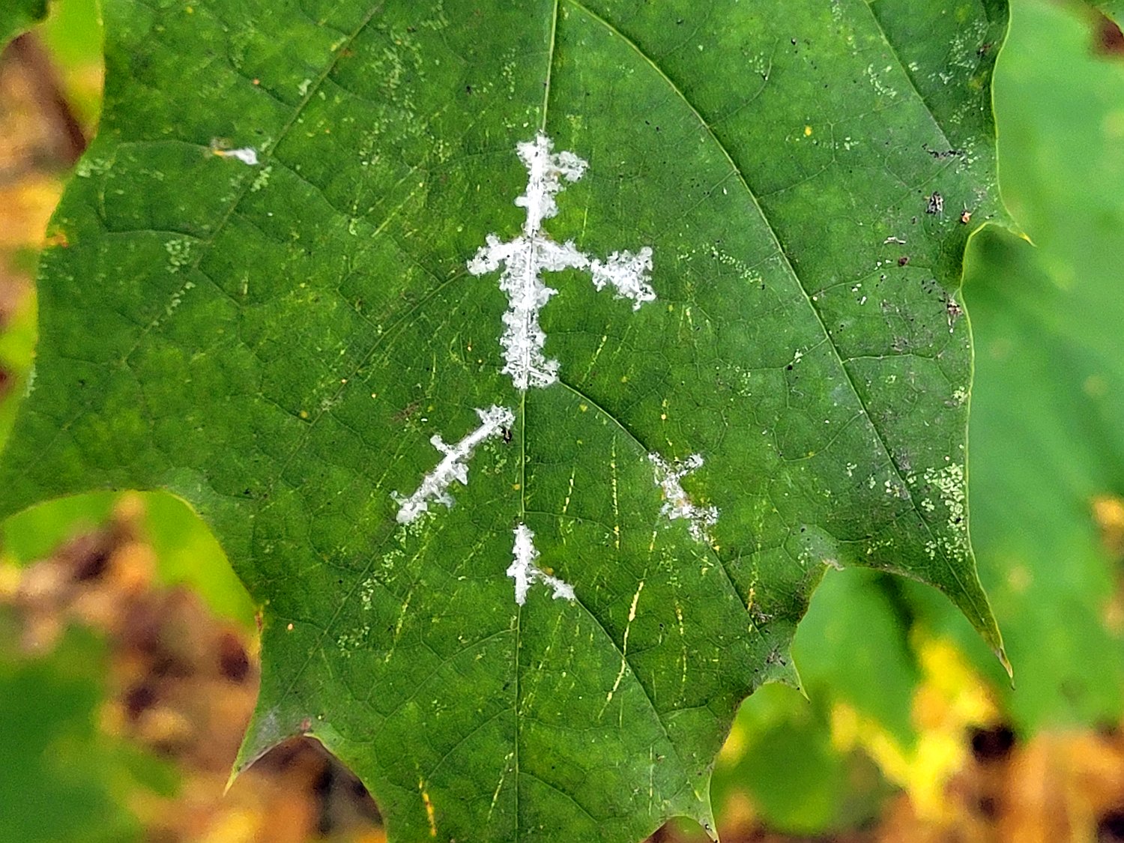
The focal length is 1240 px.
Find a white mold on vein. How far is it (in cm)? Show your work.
Position in the image: (550, 260)
Opposite edges: (536, 386), (552, 143)
Apparent size = √((552 − 536)² + (386 − 143)²) = 244 px
True size ≈ 2.8 cm
Distance = focal length × true size / apparent size = 1240 × 2.8 / 244 = 14.2 cm
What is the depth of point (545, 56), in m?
0.14
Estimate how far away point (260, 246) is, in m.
0.14
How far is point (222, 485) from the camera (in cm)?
14.3
